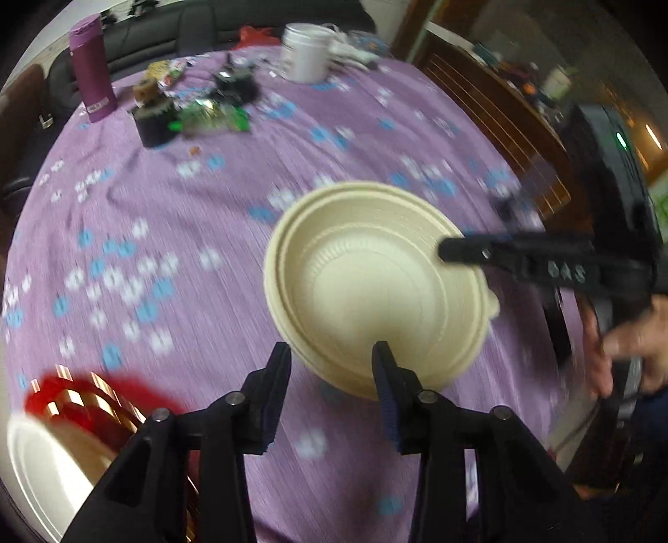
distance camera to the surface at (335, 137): 0.29 m
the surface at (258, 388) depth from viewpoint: 0.08 m
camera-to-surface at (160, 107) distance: 0.20 m
